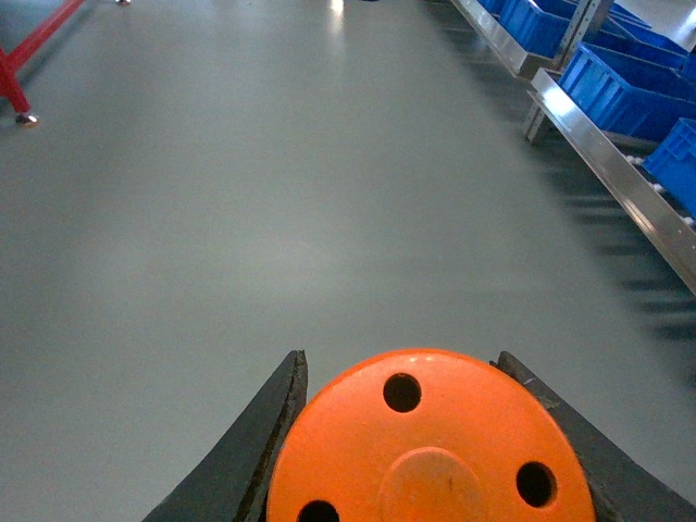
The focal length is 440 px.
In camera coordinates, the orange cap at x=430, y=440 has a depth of 0.06 metres.
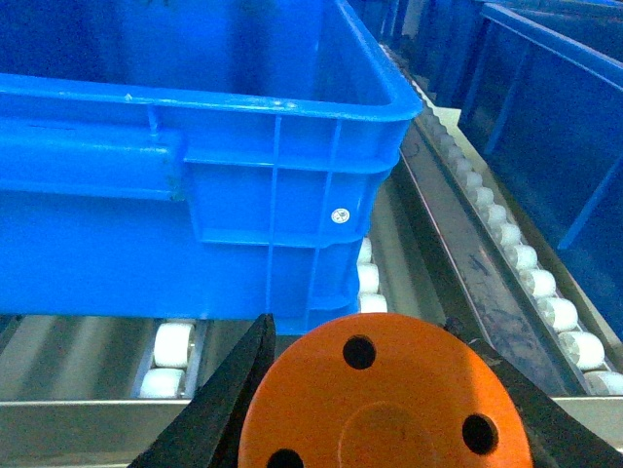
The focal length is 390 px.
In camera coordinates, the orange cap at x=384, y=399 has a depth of 0.06 metres.
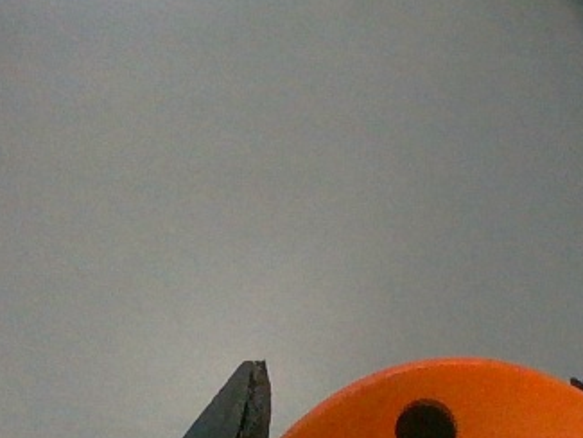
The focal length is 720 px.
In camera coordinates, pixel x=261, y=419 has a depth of 0.11 metres.
